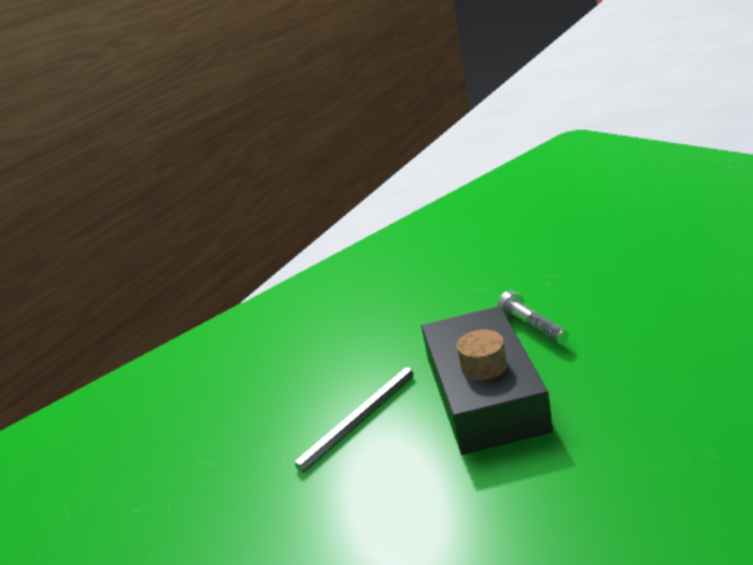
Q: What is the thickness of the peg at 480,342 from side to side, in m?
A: 0.021 m
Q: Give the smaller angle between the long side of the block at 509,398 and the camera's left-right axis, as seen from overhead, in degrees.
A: 82°
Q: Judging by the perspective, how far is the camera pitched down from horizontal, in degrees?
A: 28°
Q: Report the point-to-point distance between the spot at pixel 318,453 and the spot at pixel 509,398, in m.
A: 0.093 m
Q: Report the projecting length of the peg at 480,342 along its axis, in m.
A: 0.013 m
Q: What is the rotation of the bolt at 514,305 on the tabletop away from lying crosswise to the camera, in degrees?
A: 62°
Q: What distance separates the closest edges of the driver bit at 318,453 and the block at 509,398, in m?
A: 0.009 m
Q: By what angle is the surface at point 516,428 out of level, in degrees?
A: 90°
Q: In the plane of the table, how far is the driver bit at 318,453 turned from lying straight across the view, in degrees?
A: 48°
